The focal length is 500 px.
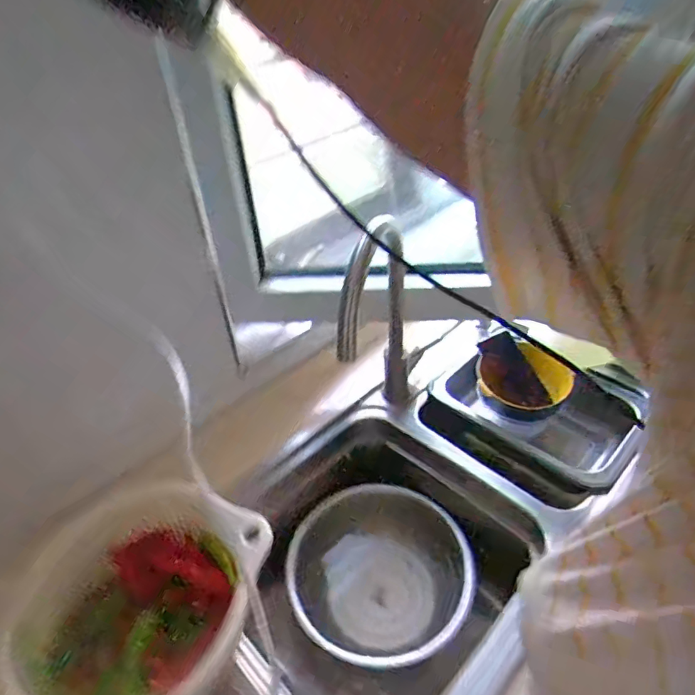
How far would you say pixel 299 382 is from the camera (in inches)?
32.59

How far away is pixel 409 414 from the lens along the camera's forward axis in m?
0.825

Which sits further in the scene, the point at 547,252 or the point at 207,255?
the point at 207,255

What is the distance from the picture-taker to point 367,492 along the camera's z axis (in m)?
0.821

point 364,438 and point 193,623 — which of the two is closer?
point 193,623

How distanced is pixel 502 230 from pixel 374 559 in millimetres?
666

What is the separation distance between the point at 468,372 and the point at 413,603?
37.4 centimetres

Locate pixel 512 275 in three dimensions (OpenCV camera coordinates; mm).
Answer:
(89, -39, 271)

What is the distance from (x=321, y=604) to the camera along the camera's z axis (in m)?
0.746

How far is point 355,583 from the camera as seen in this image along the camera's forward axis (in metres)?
0.769

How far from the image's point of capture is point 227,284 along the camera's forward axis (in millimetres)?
730

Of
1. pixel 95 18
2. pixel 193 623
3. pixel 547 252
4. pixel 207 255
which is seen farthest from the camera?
pixel 207 255

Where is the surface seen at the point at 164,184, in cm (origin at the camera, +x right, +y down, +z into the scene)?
(-22.7, -20.3, 62.2)

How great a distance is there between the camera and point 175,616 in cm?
53.7

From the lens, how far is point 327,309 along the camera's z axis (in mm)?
791

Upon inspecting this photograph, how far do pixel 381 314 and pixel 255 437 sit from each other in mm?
286

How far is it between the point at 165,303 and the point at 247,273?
12.5cm

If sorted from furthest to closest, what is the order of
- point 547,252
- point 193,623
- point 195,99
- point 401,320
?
point 401,320
point 195,99
point 193,623
point 547,252

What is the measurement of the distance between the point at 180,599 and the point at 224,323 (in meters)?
0.376

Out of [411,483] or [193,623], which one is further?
[411,483]

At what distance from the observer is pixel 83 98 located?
0.543m

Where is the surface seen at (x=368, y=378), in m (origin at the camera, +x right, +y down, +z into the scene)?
(0.035, 0.052, 0.843)

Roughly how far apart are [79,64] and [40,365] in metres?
0.319
